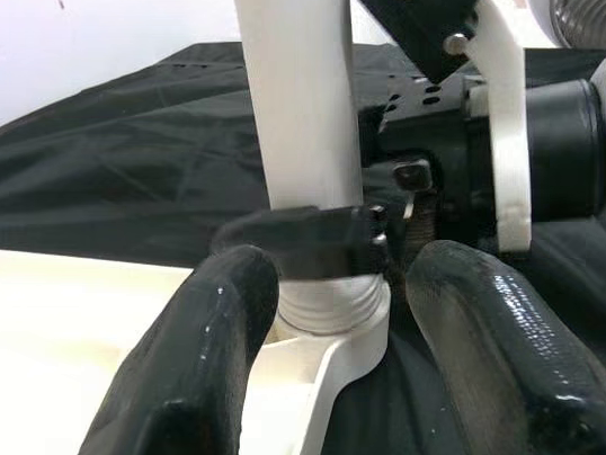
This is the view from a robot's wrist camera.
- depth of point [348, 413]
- 0.189 m
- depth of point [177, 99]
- 0.467 m
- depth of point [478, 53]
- 0.123 m
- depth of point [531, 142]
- 0.142 m
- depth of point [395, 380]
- 0.199 m
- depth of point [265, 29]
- 0.132 m
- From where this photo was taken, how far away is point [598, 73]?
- 0.145 m
